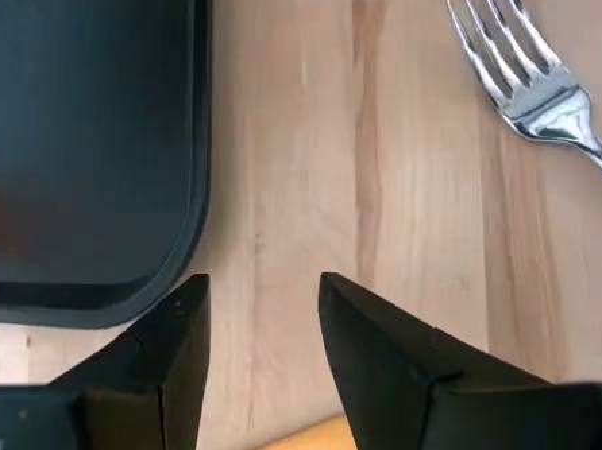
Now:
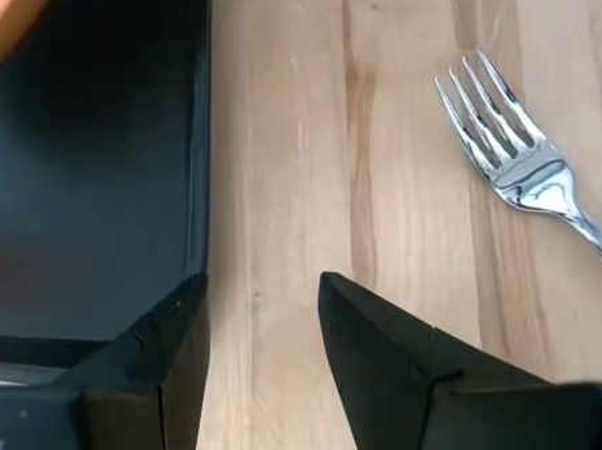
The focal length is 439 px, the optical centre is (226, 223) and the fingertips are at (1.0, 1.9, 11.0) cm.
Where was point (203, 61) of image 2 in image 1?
out of view
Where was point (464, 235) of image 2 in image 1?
[473, 169]
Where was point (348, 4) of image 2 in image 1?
out of view
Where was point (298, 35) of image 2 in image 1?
out of view
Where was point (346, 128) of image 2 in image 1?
[352, 63]
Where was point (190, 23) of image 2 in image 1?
out of view
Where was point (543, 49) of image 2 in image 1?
out of view
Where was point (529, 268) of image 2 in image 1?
[539, 201]
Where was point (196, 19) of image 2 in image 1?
out of view
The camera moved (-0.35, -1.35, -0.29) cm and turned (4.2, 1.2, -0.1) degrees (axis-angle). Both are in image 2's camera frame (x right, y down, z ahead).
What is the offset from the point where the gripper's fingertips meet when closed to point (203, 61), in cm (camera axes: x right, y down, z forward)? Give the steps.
Same point in image 1: out of view, so can't triangulate
Depth ~ 23.2 cm
Right of the camera = (x - centre x) * depth / focal length = (203 - 226) * 23.2 / 439 = -1.2 cm
Down from the camera = (y - centre y) * depth / focal length = (61 - 223) * 23.2 / 439 = -8.6 cm
Offset = (right, down, depth) - fingertips = (-1.2, -8.6, 23.2) - (1.0, 1.9, 11.0) = (-2.2, -10.5, 12.2) cm
Between the fingers? no
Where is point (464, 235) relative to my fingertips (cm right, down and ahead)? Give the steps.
Same point in image 1: (473, 169)
Lens distortion: small
With the camera's turn undone = (473, 169) rotated by (-4.2, -1.2, 0.1) degrees = (460, 202)
Disparity in y = 202 - 235 = -33 px
Pixels from centre = 202 - 223 = -21 px
Depth = (focal length * move down - pixels from centre * move ahead) / disparity = (439 * (-1.35) - (-21) * (-0.29)) / (-33) = (-592.65 - 6.09) / (-33) = -598.74 / (-33) = 18.1 cm
Right of the camera = (x - centre x) * depth / focal length = (464 - 226) * 18.1 / 439 = 9.8 cm
Down from the camera = (y - centre y) * depth / focal length = (235 - 223) * 18.1 / 439 = 0.5 cm
Offset = (right, down, depth) - fingertips = (9.8, 0.5, 18.1) - (1.0, 1.9, 11.0) = (8.8, -1.4, 7.1) cm
Between the fingers? no
